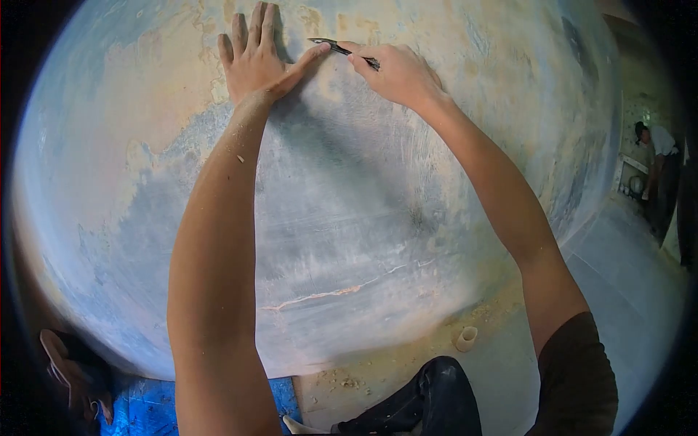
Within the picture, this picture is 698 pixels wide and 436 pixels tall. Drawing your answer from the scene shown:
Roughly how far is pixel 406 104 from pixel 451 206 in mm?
298

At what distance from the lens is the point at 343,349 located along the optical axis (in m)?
0.632

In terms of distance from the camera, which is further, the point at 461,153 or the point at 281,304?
the point at 281,304

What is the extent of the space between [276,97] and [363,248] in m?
0.326

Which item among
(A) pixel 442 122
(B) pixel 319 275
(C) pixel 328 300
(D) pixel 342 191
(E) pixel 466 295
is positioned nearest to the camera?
(A) pixel 442 122

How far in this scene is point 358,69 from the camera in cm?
25.2

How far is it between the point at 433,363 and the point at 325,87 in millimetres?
735

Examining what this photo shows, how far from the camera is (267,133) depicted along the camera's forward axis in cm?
30.6

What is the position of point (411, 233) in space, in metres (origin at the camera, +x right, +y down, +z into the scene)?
(0.125, 0.038, 0.476)

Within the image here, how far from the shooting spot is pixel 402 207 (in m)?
0.437

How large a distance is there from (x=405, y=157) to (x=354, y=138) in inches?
4.05

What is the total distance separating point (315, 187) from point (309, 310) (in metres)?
0.310

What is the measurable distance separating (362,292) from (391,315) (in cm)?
16.4

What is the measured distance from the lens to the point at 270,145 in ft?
1.038

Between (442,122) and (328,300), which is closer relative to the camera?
(442,122)

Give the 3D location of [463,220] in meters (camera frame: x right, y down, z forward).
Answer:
(0.274, 0.010, 0.512)

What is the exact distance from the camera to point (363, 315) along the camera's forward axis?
1.878 ft

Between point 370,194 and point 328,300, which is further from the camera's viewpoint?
point 328,300

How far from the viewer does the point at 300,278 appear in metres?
0.447

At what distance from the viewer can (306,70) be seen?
260 mm

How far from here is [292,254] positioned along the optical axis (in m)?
0.416

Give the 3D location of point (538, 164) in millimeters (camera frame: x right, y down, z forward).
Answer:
(597, -169, 527)

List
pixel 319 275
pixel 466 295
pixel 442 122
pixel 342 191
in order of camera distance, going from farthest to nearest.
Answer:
pixel 466 295 > pixel 319 275 > pixel 342 191 > pixel 442 122
